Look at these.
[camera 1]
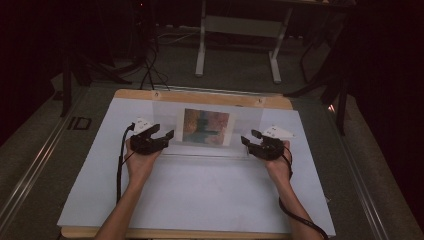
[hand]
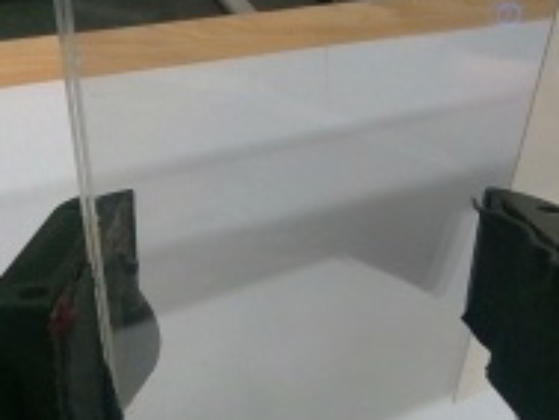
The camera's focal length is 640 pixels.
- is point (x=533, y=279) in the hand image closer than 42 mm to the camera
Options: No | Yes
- No
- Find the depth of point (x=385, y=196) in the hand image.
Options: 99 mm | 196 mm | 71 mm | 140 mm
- 99 mm
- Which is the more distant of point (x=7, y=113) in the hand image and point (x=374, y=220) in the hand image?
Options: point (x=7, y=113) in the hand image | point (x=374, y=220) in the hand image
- point (x=7, y=113) in the hand image
